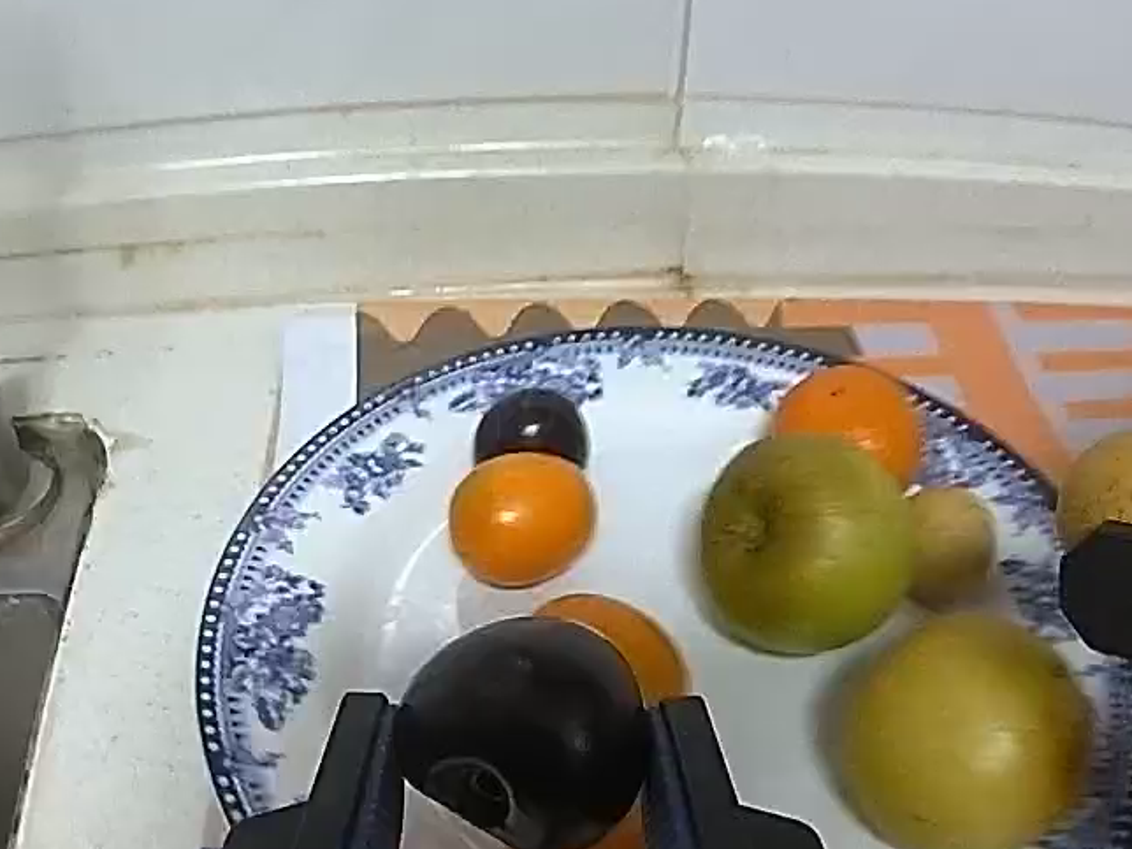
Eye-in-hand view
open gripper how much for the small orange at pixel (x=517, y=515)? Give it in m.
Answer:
0.034 meters
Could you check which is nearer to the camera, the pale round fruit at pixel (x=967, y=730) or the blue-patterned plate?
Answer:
the pale round fruit
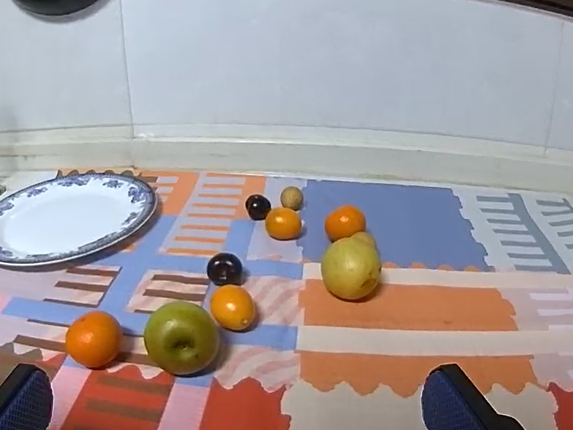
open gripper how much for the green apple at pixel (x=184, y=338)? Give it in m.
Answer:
0.049 meters
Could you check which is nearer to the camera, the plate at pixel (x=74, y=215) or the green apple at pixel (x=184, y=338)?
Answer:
the green apple
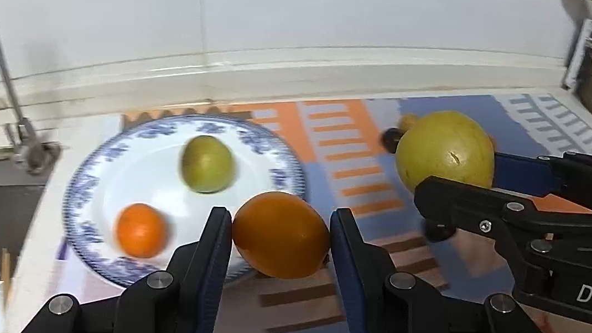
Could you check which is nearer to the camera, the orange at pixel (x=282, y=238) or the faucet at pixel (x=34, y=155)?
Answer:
the orange
